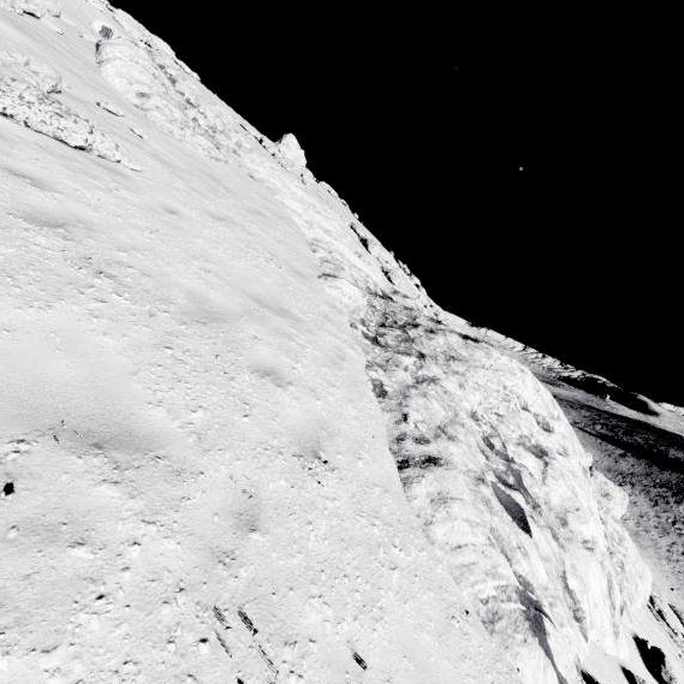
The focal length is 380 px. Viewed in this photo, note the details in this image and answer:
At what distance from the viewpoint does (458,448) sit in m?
7.02

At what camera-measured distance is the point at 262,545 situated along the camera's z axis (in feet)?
10.9

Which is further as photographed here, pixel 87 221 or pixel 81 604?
pixel 87 221

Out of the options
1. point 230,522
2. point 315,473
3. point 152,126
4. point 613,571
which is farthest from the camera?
point 152,126

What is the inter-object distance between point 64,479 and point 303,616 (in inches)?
82.2

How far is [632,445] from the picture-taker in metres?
63.5

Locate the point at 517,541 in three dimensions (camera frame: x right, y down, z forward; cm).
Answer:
(269, 305, 595)

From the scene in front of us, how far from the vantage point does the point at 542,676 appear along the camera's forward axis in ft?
14.9

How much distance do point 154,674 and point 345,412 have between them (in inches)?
154

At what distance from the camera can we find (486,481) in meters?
6.81

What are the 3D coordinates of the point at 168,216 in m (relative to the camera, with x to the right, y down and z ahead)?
(-3.22, -2.34, 7.14)

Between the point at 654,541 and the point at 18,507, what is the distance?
1964 inches

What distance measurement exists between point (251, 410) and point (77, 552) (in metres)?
2.17

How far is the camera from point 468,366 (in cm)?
950

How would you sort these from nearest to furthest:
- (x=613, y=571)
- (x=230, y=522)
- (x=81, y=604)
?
(x=81, y=604) → (x=230, y=522) → (x=613, y=571)

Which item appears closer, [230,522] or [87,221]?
[230,522]

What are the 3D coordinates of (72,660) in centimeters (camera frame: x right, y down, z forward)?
(-142, 168, 208)

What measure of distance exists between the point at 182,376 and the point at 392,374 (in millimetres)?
4722

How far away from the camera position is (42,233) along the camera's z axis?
453 cm

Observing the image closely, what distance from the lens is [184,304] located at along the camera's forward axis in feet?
17.1

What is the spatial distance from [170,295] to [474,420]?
6.46 m

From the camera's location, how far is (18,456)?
2.62 meters

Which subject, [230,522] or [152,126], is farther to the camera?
[152,126]
